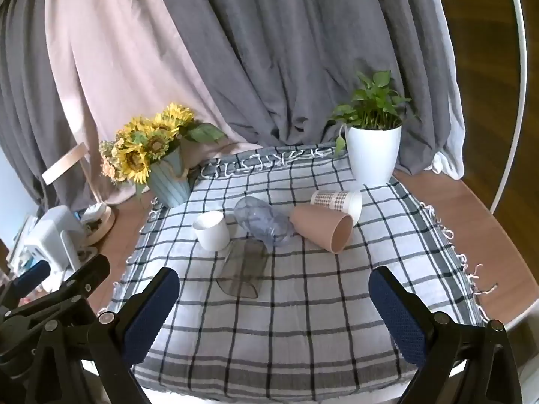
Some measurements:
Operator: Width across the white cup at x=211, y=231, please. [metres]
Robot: 0.064 m or so.
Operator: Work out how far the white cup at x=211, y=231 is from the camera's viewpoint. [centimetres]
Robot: Around 42.9 cm.
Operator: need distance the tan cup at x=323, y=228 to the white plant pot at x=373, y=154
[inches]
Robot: Somewhere around 8.9 in.
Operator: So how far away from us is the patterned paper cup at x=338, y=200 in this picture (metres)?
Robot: I'd estimate 0.432 m.
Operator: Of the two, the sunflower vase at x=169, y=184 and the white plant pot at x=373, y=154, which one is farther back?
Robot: The sunflower vase.
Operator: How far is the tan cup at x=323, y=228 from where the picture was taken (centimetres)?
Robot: Roughly 38.5 cm from the viewpoint.
